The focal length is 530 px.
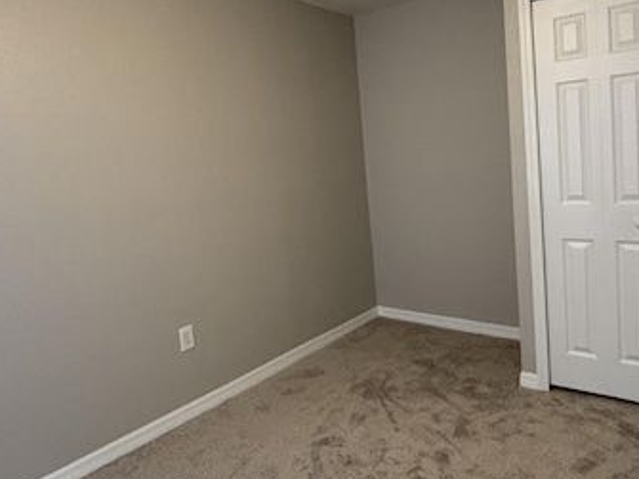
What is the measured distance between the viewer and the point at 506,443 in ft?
7.80

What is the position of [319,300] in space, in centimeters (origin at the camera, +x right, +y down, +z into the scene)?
(1, 40, 370)

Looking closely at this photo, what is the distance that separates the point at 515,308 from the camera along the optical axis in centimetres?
354

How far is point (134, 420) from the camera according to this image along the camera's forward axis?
2.67m

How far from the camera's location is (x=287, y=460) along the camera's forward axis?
241 cm

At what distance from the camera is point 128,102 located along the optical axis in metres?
2.56

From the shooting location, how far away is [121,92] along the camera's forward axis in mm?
2525

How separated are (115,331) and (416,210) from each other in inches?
88.0

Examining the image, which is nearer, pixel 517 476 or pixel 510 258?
pixel 517 476

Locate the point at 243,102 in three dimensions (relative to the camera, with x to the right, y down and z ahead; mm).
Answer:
(-447, -825, 3098)

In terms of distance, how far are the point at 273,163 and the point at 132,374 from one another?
145 cm

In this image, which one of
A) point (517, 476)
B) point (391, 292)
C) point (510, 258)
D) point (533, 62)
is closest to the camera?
point (517, 476)

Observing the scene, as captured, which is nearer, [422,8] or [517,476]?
[517,476]

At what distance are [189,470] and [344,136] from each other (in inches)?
93.8

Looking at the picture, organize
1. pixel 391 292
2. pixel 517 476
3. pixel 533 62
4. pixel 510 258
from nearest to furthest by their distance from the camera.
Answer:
1. pixel 517 476
2. pixel 533 62
3. pixel 510 258
4. pixel 391 292

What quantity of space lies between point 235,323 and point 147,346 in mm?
564

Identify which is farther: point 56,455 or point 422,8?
point 422,8

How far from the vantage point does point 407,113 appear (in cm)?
377

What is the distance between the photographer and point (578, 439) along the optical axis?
2.35 m

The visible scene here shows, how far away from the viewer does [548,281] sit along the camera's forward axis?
2.73 m

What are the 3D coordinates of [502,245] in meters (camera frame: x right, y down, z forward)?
(1.24, 0.03, 3.52)

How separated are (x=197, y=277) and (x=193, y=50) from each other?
1.23 m

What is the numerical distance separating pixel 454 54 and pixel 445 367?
2.04 meters
